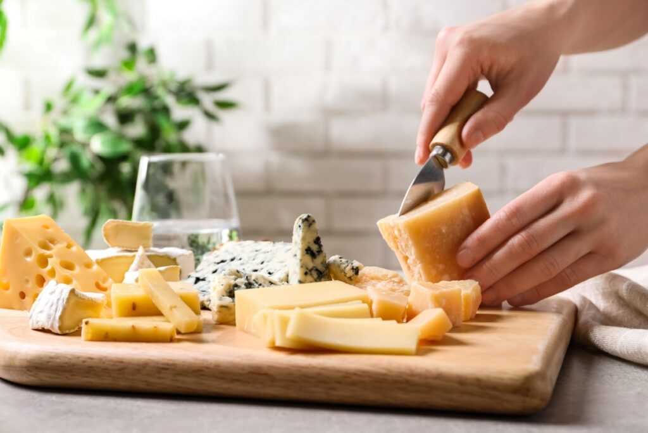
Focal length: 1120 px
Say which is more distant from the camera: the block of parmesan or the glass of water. The glass of water
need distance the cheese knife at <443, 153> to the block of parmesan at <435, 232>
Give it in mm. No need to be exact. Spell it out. Sixty-three millimetres
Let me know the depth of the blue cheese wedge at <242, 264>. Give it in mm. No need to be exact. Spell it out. Eight hundred forty-nine millimetres
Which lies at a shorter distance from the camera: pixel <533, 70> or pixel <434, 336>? Pixel <434, 336>
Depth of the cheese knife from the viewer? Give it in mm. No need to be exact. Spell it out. Seven hundred ninety-eight millimetres
